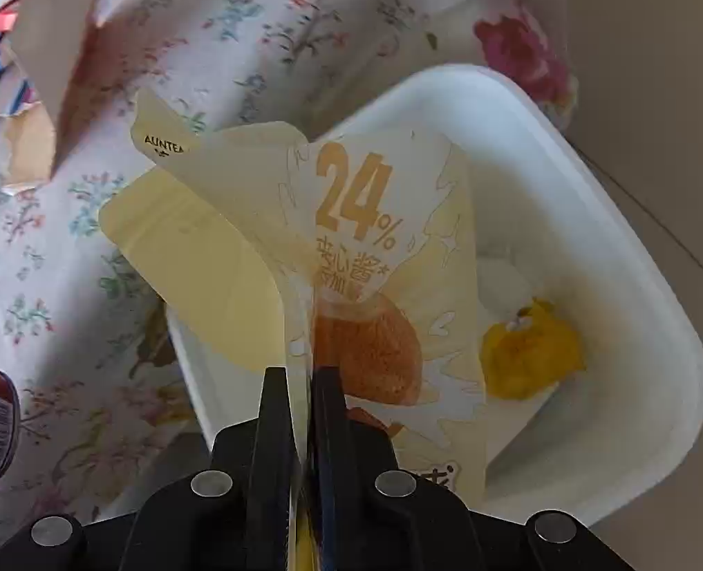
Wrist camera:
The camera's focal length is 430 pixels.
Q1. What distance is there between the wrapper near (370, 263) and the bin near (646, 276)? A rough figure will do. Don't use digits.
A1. Thirteen centimetres.

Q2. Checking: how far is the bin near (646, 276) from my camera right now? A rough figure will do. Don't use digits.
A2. Eighteen centimetres.

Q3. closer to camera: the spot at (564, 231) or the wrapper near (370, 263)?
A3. The wrapper near (370, 263).

